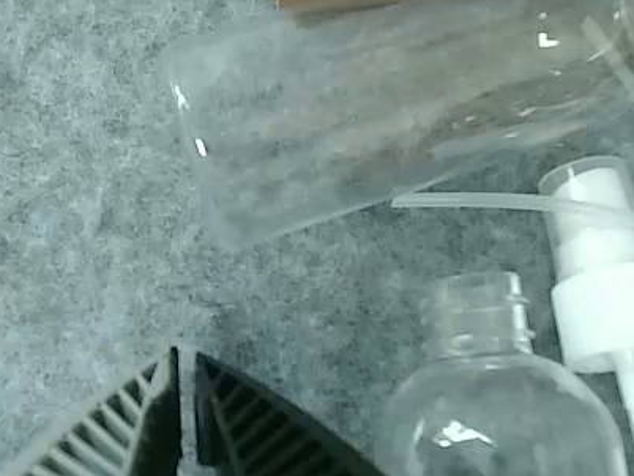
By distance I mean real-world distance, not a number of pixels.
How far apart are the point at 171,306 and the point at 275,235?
0.03 metres

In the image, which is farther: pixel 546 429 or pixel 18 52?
pixel 18 52

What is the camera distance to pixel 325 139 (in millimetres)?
168

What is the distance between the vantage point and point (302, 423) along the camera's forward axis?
4.52 inches

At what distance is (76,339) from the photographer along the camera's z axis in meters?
0.18

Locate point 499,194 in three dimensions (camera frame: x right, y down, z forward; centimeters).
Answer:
(4.4, -1.0, 17.8)

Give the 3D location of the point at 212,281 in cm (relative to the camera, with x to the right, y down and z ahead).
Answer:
(-2.7, 1.1, 18.1)

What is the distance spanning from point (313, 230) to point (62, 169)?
0.07 metres

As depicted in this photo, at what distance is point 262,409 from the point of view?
0.12m

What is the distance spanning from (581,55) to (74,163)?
5.02 inches

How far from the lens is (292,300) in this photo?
17.9cm

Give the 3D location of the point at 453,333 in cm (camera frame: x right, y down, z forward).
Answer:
(2.9, 2.1, 15.5)

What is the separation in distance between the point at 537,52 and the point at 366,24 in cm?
4.0

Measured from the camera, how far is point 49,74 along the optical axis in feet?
0.64

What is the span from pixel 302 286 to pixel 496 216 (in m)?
0.05

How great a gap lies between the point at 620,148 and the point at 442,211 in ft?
0.15

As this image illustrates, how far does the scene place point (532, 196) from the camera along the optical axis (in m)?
0.18

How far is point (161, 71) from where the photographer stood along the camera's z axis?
0.642ft

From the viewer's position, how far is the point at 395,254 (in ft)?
0.60
